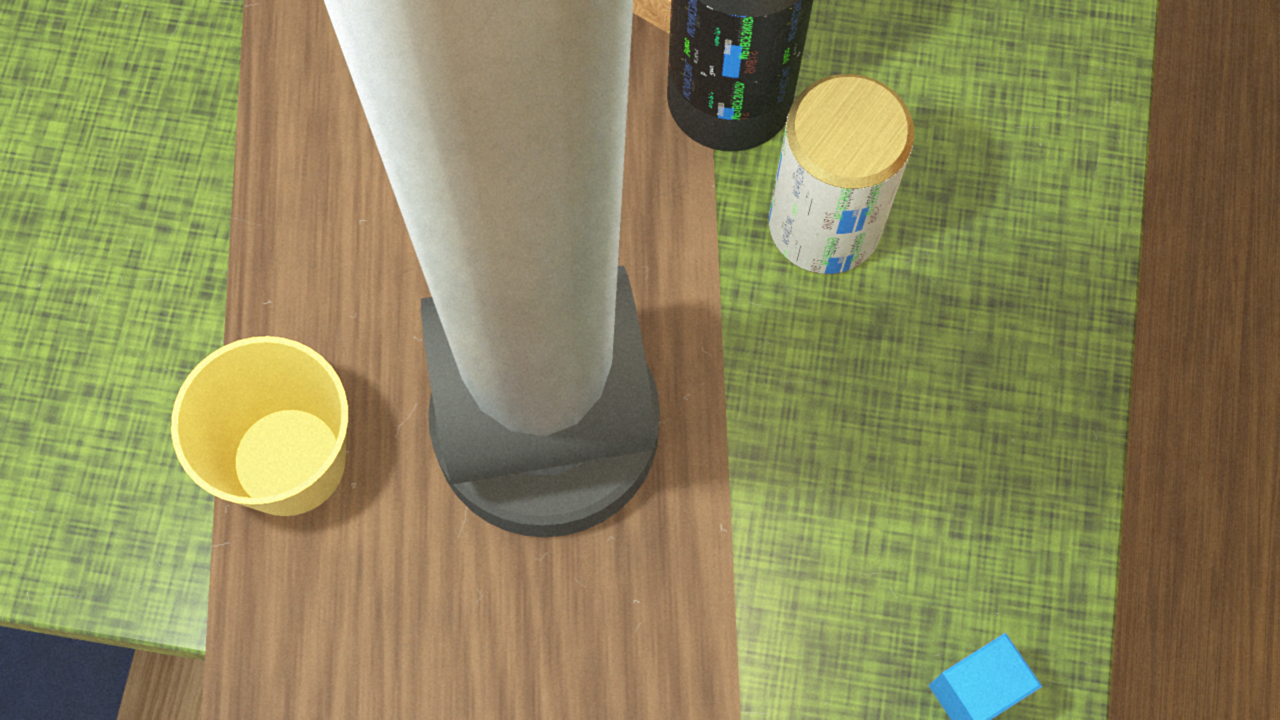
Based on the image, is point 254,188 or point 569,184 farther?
point 254,188

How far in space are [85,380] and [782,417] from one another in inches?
15.42

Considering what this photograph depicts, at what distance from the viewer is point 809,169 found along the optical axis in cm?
84.8

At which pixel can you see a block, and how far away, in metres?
[985,682], 0.835 metres

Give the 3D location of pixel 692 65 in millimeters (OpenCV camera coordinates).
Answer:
(29, -161, 906)

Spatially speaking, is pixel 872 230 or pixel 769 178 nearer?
pixel 872 230

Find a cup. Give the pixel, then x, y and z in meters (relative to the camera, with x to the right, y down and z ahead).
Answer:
[263, 426], at (-0.208, 0.037, 0.918)

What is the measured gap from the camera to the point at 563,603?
0.89m

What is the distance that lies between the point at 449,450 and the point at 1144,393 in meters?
1.11

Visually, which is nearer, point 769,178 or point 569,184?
point 569,184

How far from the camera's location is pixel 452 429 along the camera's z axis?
0.79 m

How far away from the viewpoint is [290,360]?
87.1cm

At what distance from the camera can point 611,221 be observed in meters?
0.54

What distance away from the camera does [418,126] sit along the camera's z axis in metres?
0.40

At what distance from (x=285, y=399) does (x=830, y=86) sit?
13.36 inches

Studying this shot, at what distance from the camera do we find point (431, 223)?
0.49 meters

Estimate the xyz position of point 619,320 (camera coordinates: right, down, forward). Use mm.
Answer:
(-10, -19, 796)

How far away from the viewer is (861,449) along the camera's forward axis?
0.92 metres

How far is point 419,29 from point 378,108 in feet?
0.23
